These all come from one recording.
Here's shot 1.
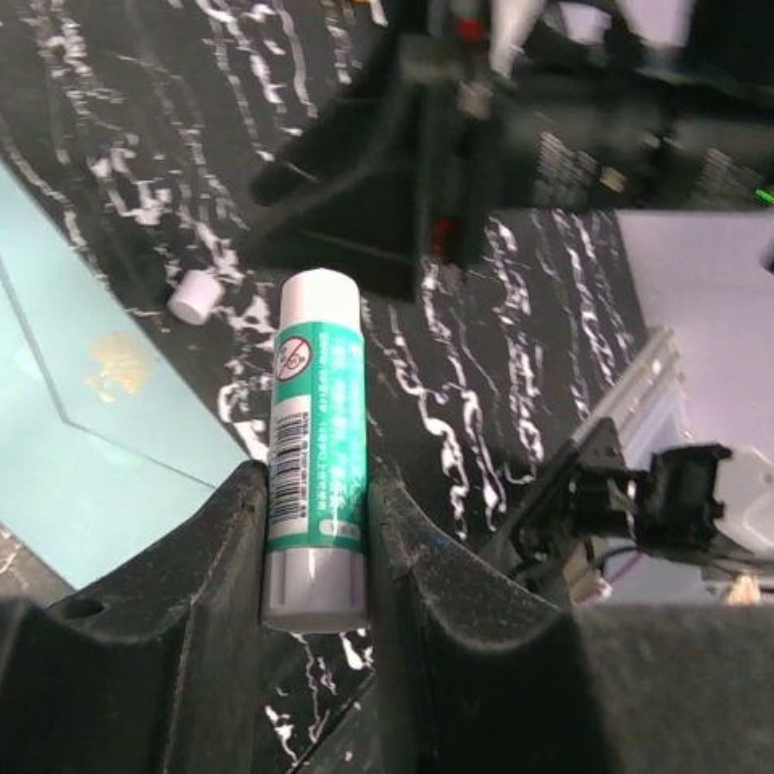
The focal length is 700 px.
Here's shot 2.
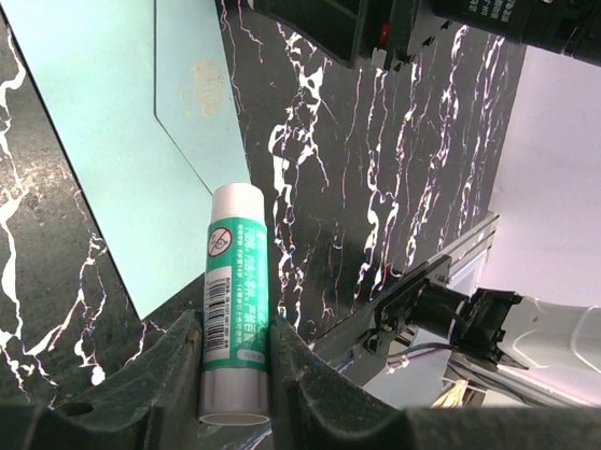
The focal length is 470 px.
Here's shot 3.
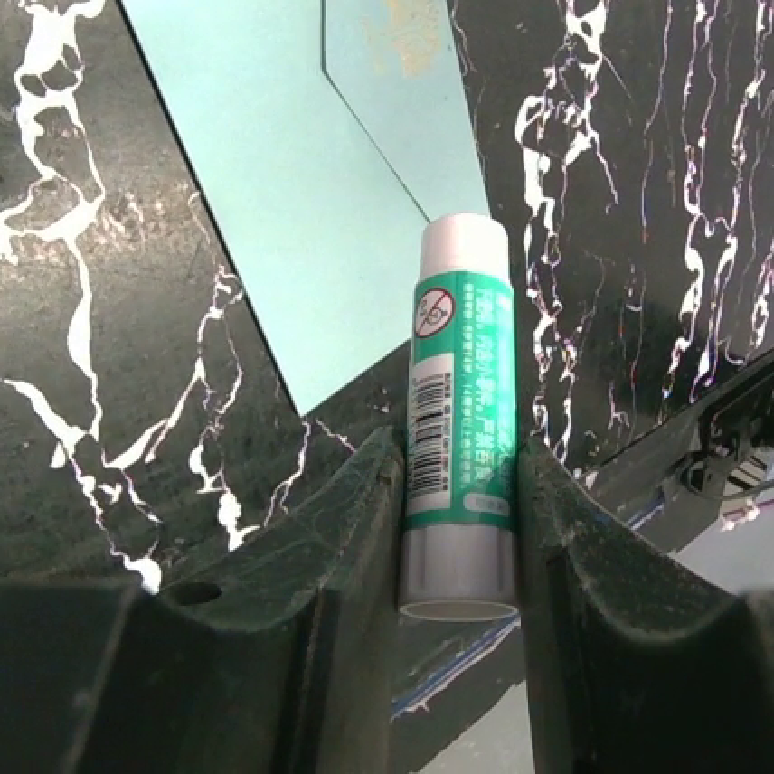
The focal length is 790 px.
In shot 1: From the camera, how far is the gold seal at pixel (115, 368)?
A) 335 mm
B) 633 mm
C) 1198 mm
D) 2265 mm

A

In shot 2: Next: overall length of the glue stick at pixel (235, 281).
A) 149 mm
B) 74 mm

B

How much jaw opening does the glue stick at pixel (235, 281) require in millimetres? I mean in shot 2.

19 mm.

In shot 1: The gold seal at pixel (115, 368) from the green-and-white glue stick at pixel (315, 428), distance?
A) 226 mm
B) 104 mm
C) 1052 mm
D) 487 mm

A

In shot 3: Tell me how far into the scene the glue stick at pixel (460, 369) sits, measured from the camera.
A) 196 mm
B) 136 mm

B

